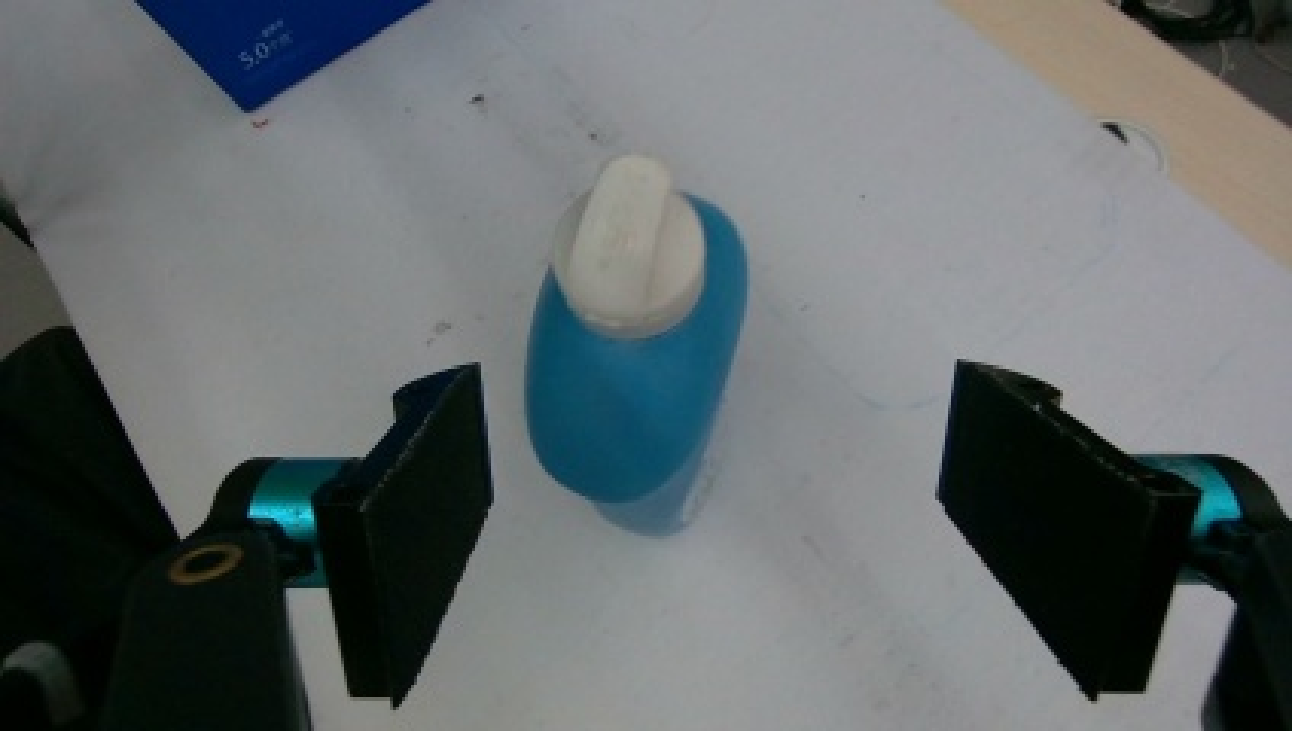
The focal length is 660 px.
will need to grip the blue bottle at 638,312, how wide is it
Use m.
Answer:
0.049 m.
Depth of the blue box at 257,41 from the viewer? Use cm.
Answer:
37.1 cm.
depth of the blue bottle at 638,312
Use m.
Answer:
0.141 m.
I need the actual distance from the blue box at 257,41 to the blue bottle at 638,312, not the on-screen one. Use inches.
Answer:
14.2 in.
